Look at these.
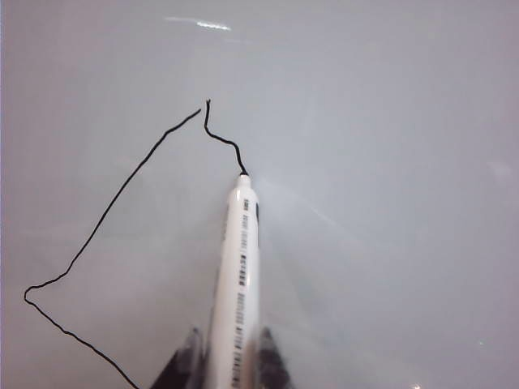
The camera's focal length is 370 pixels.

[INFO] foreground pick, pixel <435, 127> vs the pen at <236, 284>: pen at <236, 284>
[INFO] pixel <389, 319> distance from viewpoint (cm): 18
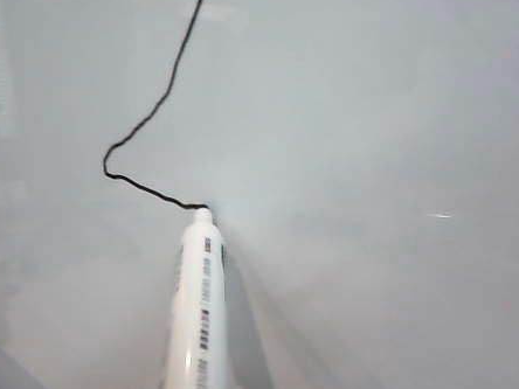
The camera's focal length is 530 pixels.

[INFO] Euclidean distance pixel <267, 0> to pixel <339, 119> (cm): 4
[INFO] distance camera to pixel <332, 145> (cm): 16
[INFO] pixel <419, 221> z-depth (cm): 15
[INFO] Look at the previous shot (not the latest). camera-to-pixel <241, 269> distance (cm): 12
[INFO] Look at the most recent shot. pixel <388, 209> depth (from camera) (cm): 15
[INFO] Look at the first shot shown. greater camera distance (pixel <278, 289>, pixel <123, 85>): pixel <123, 85>
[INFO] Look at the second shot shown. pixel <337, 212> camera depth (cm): 16
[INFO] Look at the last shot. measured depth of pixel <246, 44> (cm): 17
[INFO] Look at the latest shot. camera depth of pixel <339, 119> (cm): 16
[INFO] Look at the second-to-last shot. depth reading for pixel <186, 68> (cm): 21
